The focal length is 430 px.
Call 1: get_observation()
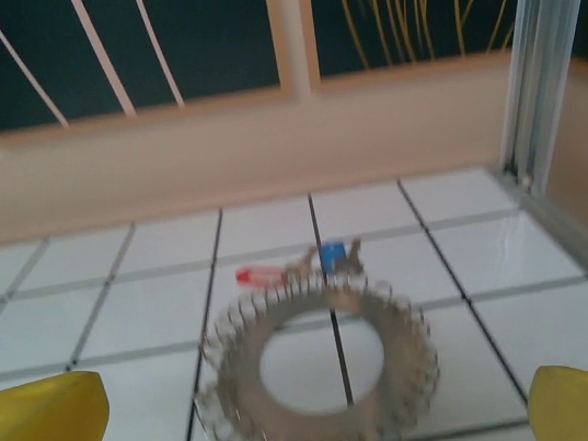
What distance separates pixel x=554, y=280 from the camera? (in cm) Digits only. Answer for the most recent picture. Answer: 32
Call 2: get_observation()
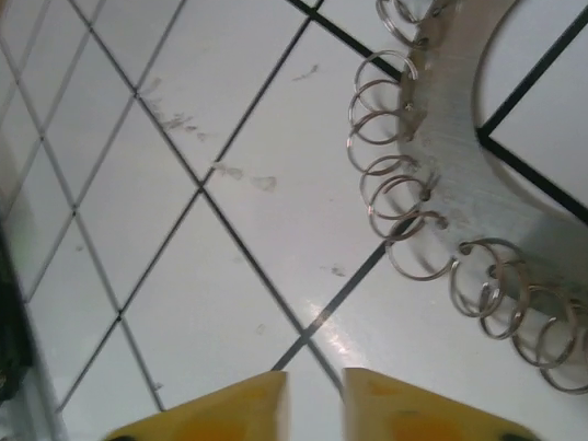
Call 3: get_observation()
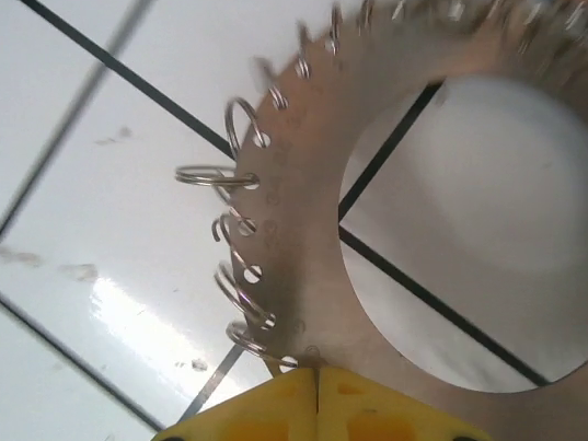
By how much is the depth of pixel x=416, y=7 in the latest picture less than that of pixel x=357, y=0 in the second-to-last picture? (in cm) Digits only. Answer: 5
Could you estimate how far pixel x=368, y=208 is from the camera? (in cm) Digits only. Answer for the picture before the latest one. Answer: 16
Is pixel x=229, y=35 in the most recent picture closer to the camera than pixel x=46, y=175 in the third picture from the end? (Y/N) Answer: Y.
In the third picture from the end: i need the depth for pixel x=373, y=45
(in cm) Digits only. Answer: 45
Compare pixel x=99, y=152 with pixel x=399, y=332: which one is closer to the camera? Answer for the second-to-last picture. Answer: pixel x=399, y=332
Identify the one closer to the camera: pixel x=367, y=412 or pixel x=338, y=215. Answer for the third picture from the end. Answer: pixel x=367, y=412
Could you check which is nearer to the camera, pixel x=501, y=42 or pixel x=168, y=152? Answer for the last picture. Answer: pixel x=501, y=42
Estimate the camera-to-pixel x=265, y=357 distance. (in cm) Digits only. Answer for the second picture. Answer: 19
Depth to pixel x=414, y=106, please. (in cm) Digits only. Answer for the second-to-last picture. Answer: 16
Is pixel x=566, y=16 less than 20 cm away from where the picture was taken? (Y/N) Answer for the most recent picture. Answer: Y.
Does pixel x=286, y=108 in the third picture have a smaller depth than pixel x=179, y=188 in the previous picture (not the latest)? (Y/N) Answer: Y.
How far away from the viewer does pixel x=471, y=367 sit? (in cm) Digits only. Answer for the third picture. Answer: 14
